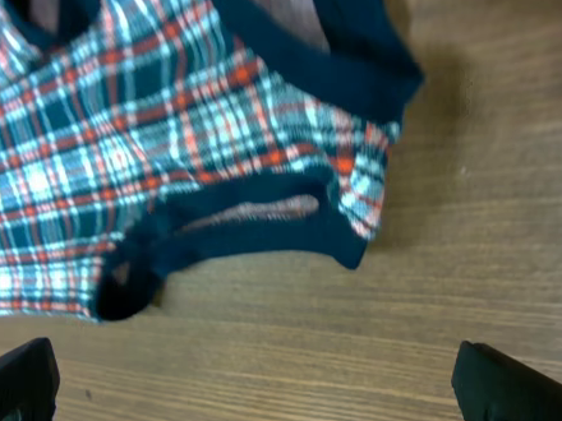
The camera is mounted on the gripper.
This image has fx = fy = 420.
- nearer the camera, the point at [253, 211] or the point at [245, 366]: The point at [253, 211]
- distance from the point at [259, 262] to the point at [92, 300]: 4 in
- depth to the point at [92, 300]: 10 in
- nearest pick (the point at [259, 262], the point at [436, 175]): The point at [436, 175]
